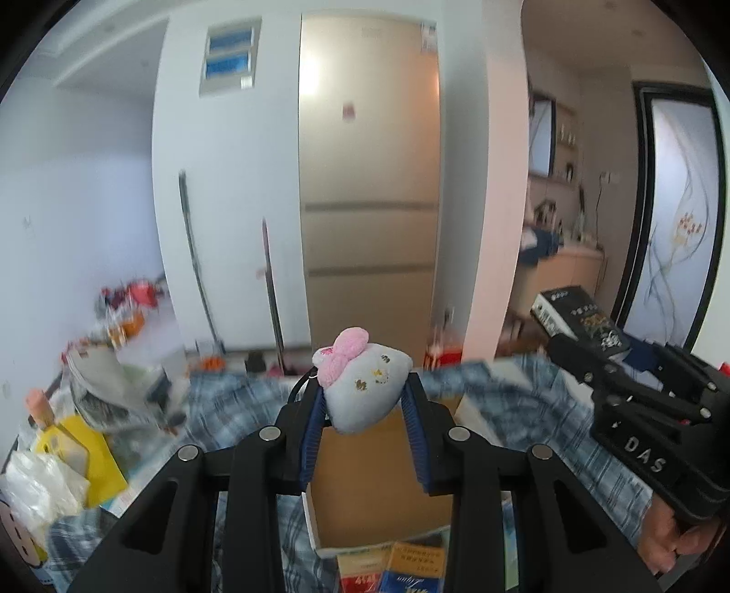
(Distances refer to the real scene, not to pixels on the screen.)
### Tell me the distance between the spot at pixel (516, 491) and the spot at pixel (227, 279). Tell me briefly.
They're about 1688 millimetres apart.

### Depth estimate for the spot at pixel (455, 285), please. Tell me briefly.
1472 millimetres from the camera.

### Which has the larger depth value, the spot at pixel (434, 437) or the spot at pixel (227, 279)? Tell me briefly.
The more distant is the spot at pixel (227, 279).

### Please report the distance between the lens and the spot at pixel (516, 491). Tell me briefly.
60 millimetres.

### What's the depth to the spot at pixel (373, 463)? Tell me briefly.
It's about 326 millimetres away.

### Measure how far the spot at pixel (292, 231) and the spot at pixel (373, 463) are from each other. Tell me briefly.
Around 1344 millimetres, point to point.

### What depth would a depth sensor at the camera report for the spot at pixel (292, 231)? Tell me briefly.
1449 millimetres.

